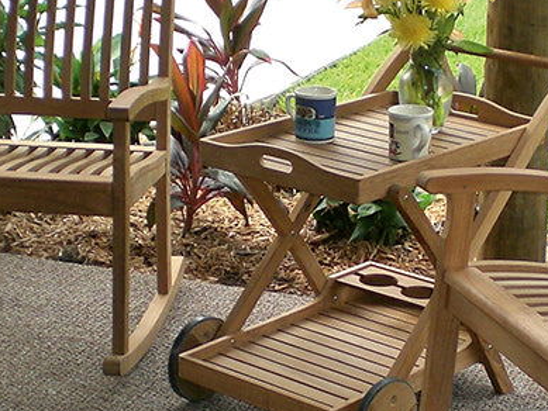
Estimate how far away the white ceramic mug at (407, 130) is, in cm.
252.3
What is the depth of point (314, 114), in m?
2.639
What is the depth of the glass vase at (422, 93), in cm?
273.0
